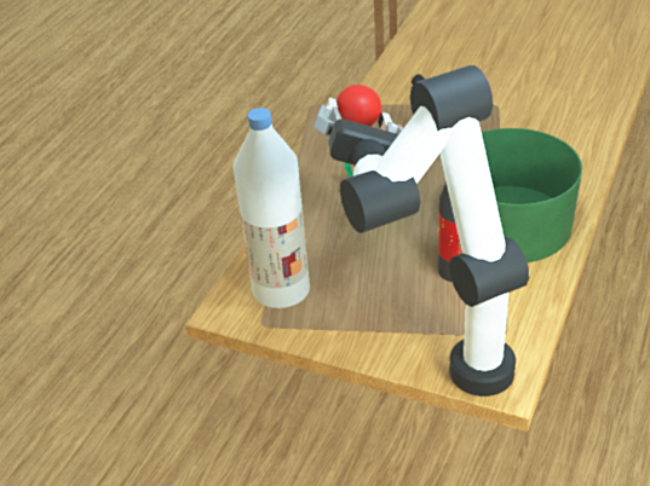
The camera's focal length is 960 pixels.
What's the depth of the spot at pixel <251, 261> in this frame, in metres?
1.39 metres
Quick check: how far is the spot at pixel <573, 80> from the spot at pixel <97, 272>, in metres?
1.34 metres
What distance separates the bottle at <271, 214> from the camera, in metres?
1.31 metres
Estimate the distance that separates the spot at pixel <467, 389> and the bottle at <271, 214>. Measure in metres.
0.35 metres
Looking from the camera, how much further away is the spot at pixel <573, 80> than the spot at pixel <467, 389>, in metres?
0.59 metres
